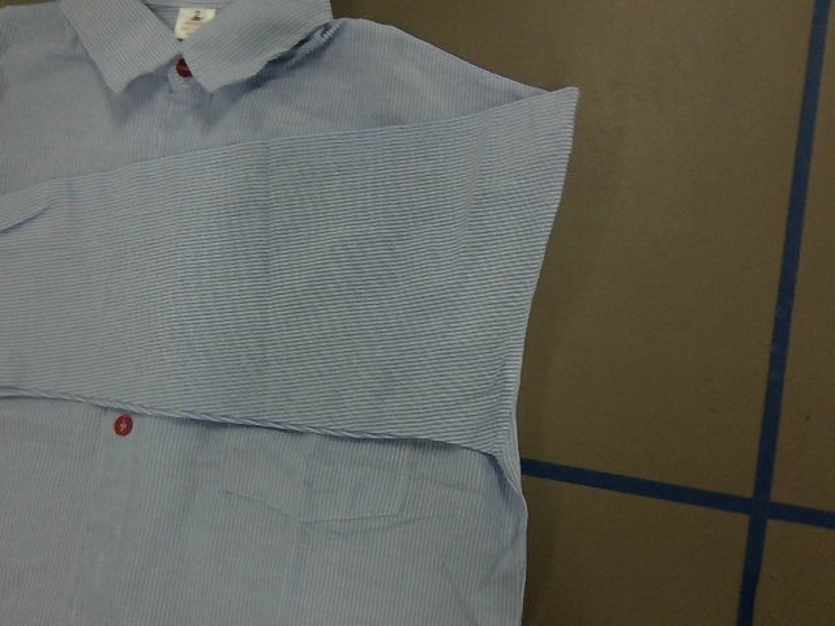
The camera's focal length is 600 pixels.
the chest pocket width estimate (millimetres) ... 52
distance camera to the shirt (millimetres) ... 387
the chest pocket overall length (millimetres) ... 115
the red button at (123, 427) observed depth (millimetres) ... 374
